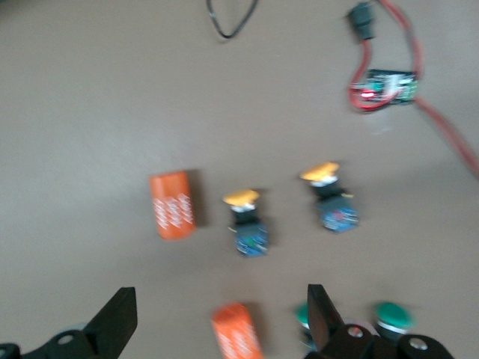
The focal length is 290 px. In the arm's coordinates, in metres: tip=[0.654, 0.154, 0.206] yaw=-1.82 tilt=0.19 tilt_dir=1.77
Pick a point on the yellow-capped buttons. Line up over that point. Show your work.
Yellow-capped buttons: at (246, 221)
Going straight down, the gripper lands at: (263, 202)
Gap right in the picture ~ -0.018 m
Gap up in the picture ~ -0.018 m
Picture right, in the arm's axes = (cos(yaw), sin(yaw)) = (cos(-1.82), sin(-1.82)) = (-0.247, -0.969)
Picture up, in the arm's axes = (-sin(yaw), cos(yaw)) = (0.969, -0.247)
Move = gap right * picture right + gap up * picture up = -0.018 * (-0.247, -0.969) + (-0.018) * (0.969, -0.247) = (-0.013, 0.022) m
Target = tip + move = (0.654, 0.154) + (-0.013, 0.022) = (0.641, 0.176) m
Length of the move = sqrt((-0.013)**2 + 0.022**2) = 0.026 m
Lined up before the move (within 0.02 m)? 0.026 >= 0.02, so no
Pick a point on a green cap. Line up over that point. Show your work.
Green cap: at (393, 316)
Going straight down, the gripper lands at: (263, 202)
Gap right in the picture ~ 0.158 m
Gap up in the picture ~ -0.131 m
Picture right, in the arm's axes = (cos(yaw), sin(yaw)) = (cos(-1.82), sin(-1.82)) = (-0.247, -0.969)
Picture up, in the arm's axes = (-sin(yaw), cos(yaw)) = (0.969, -0.247)
Move = gap right * picture right + gap up * picture up = 0.158 * (-0.247, -0.969) + (-0.131) * (0.969, -0.247) = (-0.166, -0.121) m
Target = tip + move = (0.654, 0.154) + (-0.166, -0.121) = (0.488, 0.033) m
Length of the move = sqrt((-0.166)**2 + (-0.121)**2) = 0.205 m
Lined up before the move (within 0.02 m)? 0.205 >= 0.02, so no
